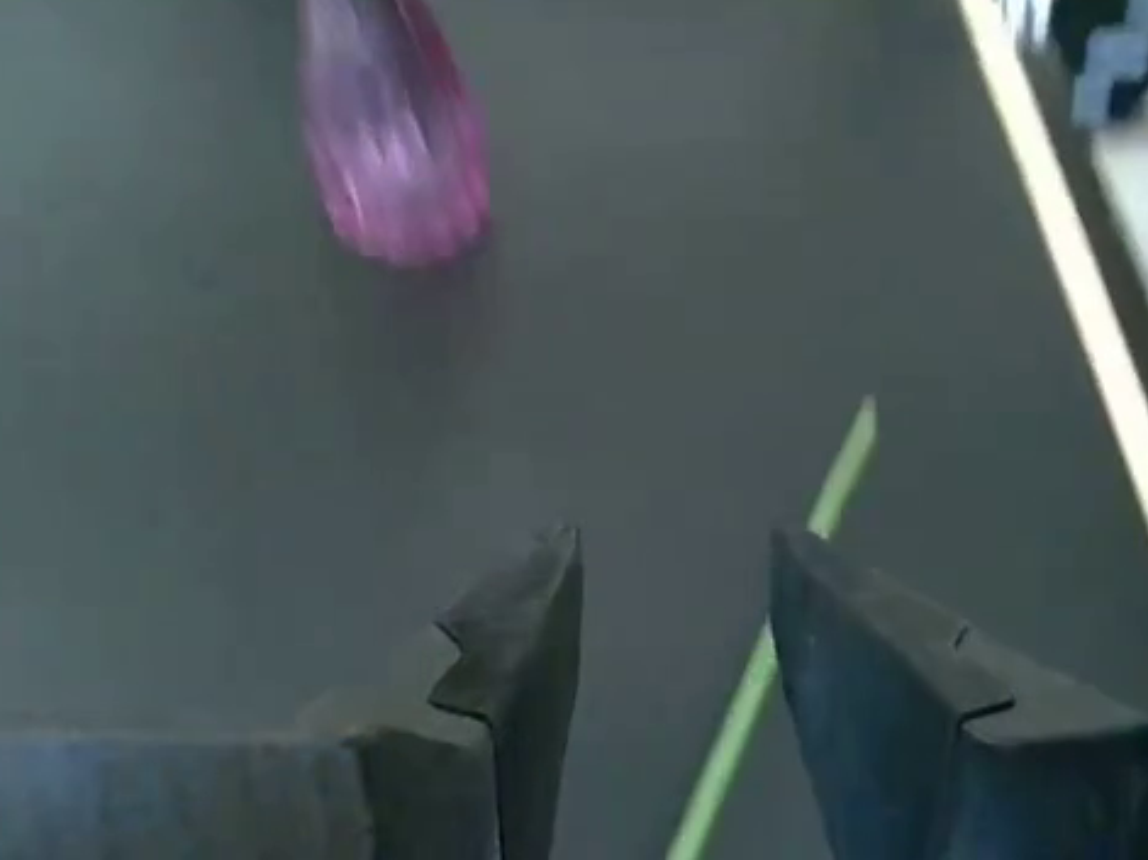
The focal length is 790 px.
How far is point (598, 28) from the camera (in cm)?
36.1
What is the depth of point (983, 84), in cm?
36.9
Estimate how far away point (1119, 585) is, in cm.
28.5
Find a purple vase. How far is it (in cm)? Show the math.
Location: (393, 127)
Opposite edges: (305, 132), (474, 109)
Size in pixels = sqrt((474 - 305)**2 + (132 - 109)**2) = 171 px
Actual size ~ 6.2 cm
Distance = focal length * actual size / size in pixels = 790 * 6.2 / 171 = 28.6 cm
